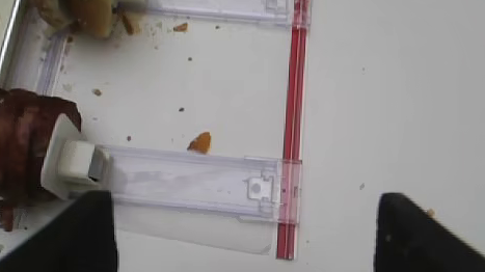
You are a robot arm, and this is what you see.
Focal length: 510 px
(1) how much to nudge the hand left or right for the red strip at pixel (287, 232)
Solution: right 0.025 meters
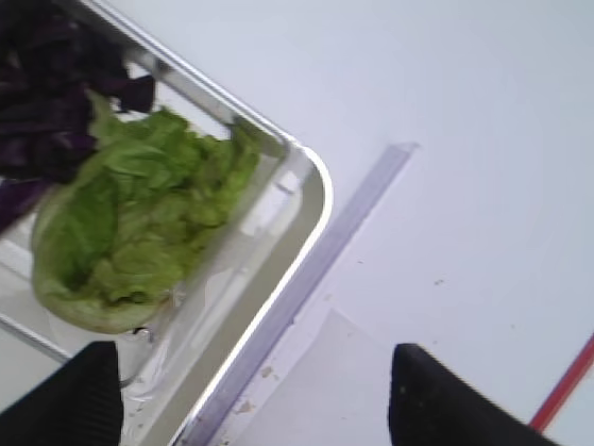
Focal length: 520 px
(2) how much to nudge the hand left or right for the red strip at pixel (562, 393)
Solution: right 0.183 meters
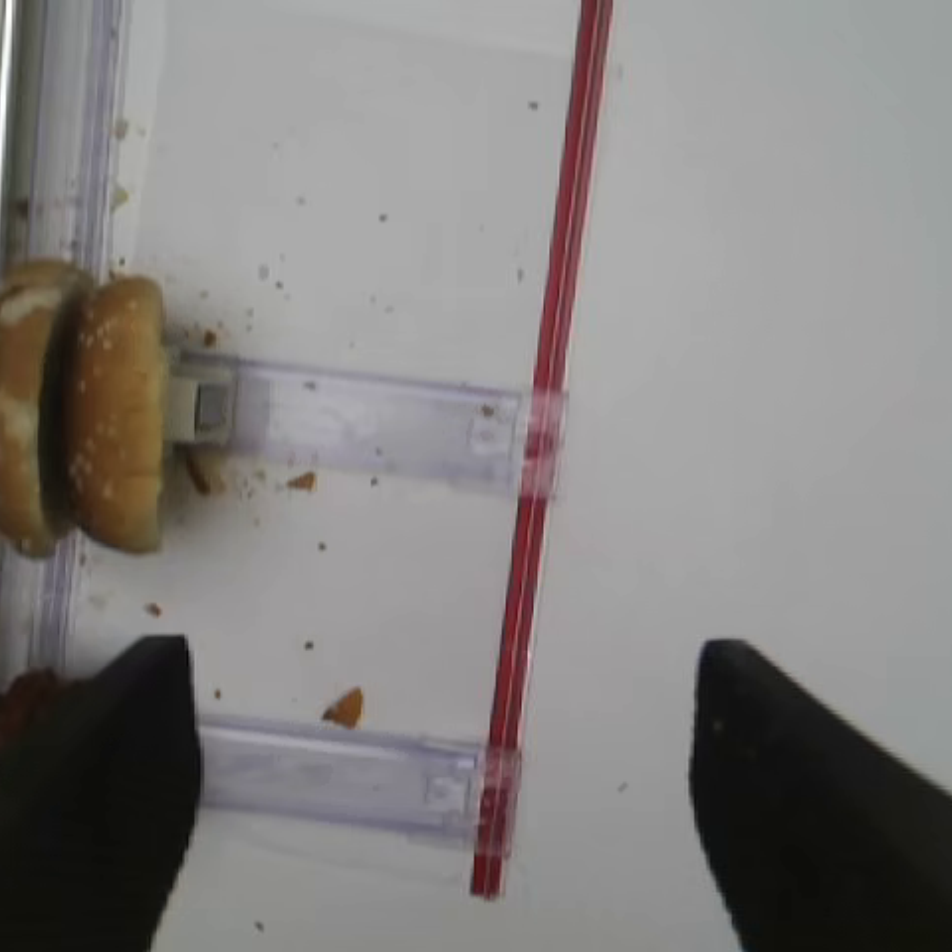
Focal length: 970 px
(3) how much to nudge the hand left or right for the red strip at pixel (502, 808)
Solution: right 0.021 meters
